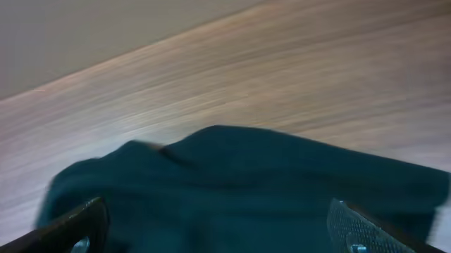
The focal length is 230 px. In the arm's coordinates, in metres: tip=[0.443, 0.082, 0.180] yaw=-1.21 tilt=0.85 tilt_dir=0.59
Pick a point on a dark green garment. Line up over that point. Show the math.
Dark green garment: at (230, 192)
Going straight down, the gripper lands at: (263, 215)
Error right in the picture ≈ -0.039 m
Error up in the picture ≈ 0.025 m
Picture right, in the arm's axes = (cos(yaw), sin(yaw)) = (cos(-1.21), sin(-1.21)) = (0.353, -0.936)
Picture up, in the arm's axes = (-sin(yaw), cos(yaw)) = (0.936, 0.353)
Move = error right × picture right + error up × picture up = -0.039 × (0.353, -0.936) + 0.025 × (0.936, 0.353) = (0.010, 0.045) m
New position = tip + move = (0.443, 0.082) + (0.010, 0.045) = (0.453, 0.127) m
Distance to move = √(0.010² + 0.045²) = 0.046 m
Lined up already (within 0.02 m)? 0.046 ≥ 0.02, so no
